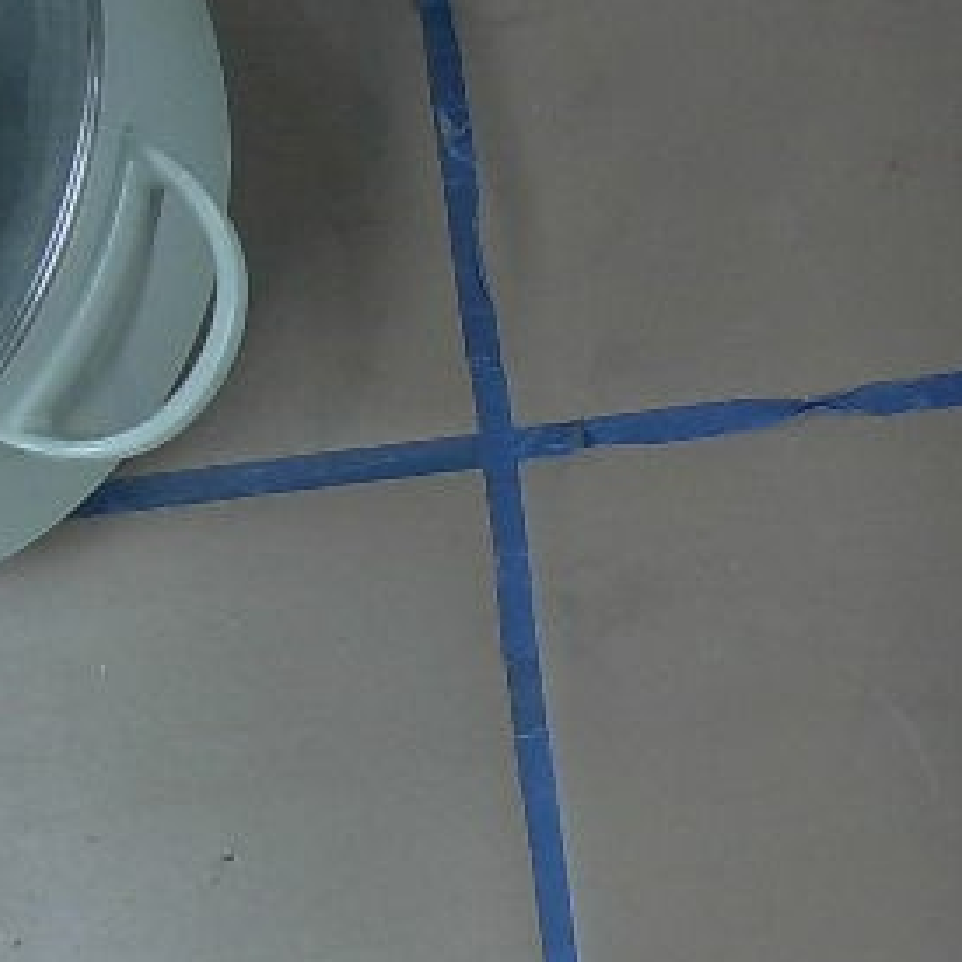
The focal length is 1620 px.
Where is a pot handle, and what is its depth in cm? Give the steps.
Pixel: (152, 173)
Endpoints: (86, 298), (227, 368)
Size in pixels = √((227 − 86)² + (368 − 298)²) = 157 px
Real size ≈ 3.5 cm
Depth = focal length × real size ÷ size in pixels = 1620 × 3.5 ÷ 157 = 36.1 cm
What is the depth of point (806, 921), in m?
0.48
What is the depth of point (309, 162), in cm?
46.1
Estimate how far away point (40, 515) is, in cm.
40.7
